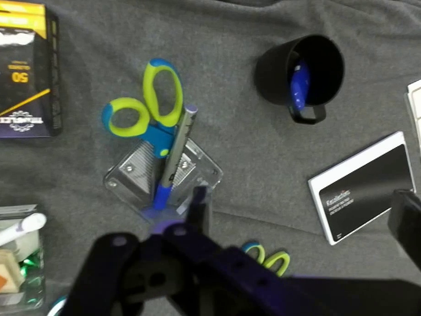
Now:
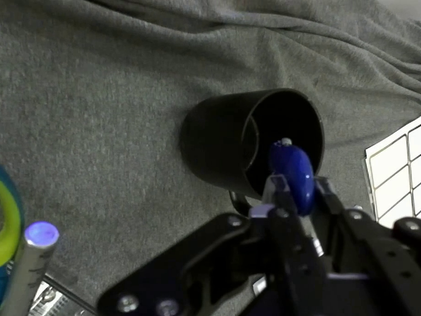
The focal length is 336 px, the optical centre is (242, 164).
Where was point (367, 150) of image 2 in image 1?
[409, 85]
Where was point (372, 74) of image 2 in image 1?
[408, 21]
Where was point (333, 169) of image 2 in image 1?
[376, 101]
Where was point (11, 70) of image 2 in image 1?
[165, 40]
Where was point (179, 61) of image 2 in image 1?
[253, 26]
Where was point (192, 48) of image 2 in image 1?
[261, 17]
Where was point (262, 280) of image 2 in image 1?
[314, 177]
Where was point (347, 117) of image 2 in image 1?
[388, 59]
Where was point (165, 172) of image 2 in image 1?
[246, 99]
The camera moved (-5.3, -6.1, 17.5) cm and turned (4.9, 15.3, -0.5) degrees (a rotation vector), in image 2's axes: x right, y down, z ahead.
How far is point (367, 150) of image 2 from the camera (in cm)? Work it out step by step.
Same point in image 1: (409, 85)
Lens distortion: small
Corrected for the turn = (409, 85) rotated by (-4.9, -15.3, 0.5) degrees = (307, 121)
Parallax in x = 307 - 367 = -60 px
Pixels from centre = 307 - 242 = 65 px
Depth = (focal length × move right - pixels from centre × move ahead) / parallax = (336 × (-5.3) - 65 × 17.5) / (-60) = (-1780.8 - 1137.5) / (-60) = -2918.3 / (-60) = 48.6 cm
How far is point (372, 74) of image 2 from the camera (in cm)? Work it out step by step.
Same point in image 1: (408, 21)
Lens distortion: small
Corrected for the turn = (408, 21) rotated by (-4.9, -15.3, 0.5) degrees = (305, 65)
Parallax in x = 305 - 372 = -67 px
Pixels from centre = 305 - 242 = 63 px
Depth = (focal length × move right - pixels from centre × move ahead) / parallax = (336 × (-5.3) - 63 × 17.5) / (-67) = (-1780.8 - 1102.5) / (-67) = -2883.3 / (-67) = 43.0 cm
